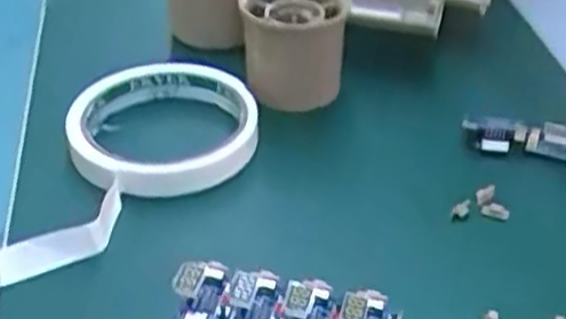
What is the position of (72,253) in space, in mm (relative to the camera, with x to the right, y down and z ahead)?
(-87, 39, 343)

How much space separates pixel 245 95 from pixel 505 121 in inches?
5.09

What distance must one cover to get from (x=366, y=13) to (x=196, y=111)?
104 mm

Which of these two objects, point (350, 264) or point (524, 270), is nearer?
point (524, 270)

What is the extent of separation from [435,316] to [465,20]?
15.9 centimetres

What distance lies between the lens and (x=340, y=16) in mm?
421

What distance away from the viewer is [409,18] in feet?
1.513

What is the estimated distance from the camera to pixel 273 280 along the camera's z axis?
32.5cm

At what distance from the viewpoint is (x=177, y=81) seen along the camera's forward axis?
1.415 feet

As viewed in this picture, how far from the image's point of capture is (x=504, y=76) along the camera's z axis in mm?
419

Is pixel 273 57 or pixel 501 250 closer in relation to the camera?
pixel 501 250

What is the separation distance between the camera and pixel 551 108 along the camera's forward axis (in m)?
0.414

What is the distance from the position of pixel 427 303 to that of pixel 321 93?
0.119 m

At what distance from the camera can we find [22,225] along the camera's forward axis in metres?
0.746

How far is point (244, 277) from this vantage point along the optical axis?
1.070ft

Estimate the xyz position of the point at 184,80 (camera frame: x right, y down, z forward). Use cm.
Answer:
(-5.1, -4.1, 42.8)

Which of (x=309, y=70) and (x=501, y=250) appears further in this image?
(x=309, y=70)

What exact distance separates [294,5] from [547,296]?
0.616 ft

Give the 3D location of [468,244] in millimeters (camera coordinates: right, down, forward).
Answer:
(85, 39, 379)

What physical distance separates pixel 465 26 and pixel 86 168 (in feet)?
0.714

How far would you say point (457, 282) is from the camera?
39.9cm
